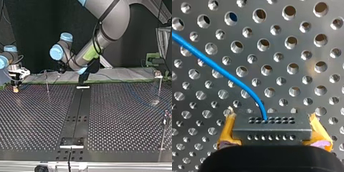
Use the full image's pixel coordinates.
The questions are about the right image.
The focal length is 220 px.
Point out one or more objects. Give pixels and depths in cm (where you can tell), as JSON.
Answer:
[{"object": "connector", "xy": [272, 125], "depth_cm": 11.1}, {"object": "blue cable", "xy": [196, 53]}]

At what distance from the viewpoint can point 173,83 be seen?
187 millimetres

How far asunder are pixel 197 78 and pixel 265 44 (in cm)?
6.3

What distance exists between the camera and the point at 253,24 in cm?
15.1

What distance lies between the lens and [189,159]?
234 mm

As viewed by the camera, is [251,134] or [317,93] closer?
[251,134]

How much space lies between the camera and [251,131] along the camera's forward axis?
11.0 centimetres

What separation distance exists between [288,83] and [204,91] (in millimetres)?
72

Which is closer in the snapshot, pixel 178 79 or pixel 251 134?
pixel 251 134

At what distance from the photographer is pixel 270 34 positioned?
0.153 metres

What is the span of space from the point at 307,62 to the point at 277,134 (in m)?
0.070

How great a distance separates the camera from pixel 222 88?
18.2 centimetres

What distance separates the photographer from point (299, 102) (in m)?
0.176

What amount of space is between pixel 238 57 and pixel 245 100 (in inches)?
1.53

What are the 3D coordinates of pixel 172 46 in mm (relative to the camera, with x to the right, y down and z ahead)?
(-65, -30, 170)

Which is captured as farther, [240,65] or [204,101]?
[204,101]

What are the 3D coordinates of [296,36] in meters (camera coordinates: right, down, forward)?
(0.027, -0.034, 0.150)

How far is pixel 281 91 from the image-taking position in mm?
174
